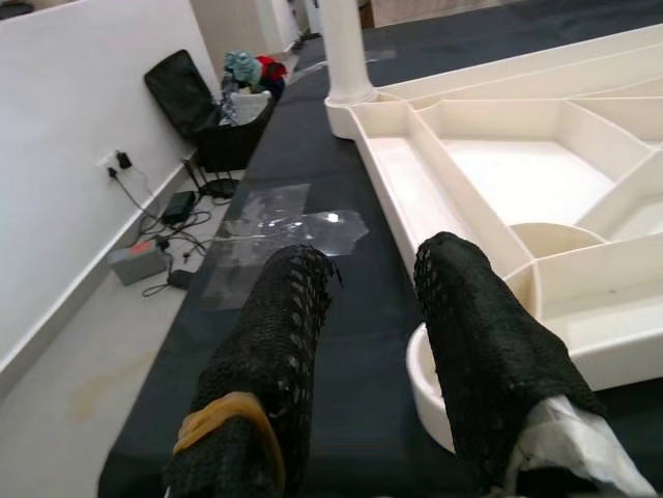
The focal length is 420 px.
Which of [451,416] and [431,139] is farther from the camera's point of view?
[431,139]

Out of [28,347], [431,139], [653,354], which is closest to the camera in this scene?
[653,354]

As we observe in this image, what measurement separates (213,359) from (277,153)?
38.4 centimetres

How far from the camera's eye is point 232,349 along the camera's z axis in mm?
63

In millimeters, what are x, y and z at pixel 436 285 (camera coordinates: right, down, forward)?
(22, 9, 85)

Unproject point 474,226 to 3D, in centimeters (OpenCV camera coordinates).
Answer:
(8.7, -0.9, 25.2)

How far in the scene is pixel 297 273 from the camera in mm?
83

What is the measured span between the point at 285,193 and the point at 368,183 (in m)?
0.071

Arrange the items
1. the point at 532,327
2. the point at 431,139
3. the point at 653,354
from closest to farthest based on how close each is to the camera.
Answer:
1. the point at 532,327
2. the point at 653,354
3. the point at 431,139

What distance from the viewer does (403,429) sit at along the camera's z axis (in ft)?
0.562

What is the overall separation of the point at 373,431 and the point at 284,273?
119mm

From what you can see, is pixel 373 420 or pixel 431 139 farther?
pixel 431 139

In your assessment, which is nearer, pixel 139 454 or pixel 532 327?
pixel 532 327

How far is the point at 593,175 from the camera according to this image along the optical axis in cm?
28.9

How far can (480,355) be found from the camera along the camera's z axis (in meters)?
0.063

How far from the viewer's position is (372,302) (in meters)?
0.232

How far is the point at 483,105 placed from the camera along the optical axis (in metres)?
0.351

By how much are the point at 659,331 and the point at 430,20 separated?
78.7 centimetres

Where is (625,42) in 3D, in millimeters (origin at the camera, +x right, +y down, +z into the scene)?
(253, -170, 361)

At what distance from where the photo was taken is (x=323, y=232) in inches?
11.76

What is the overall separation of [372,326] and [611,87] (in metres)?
0.312

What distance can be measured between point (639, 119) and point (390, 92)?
199 millimetres

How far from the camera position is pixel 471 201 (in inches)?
10.07
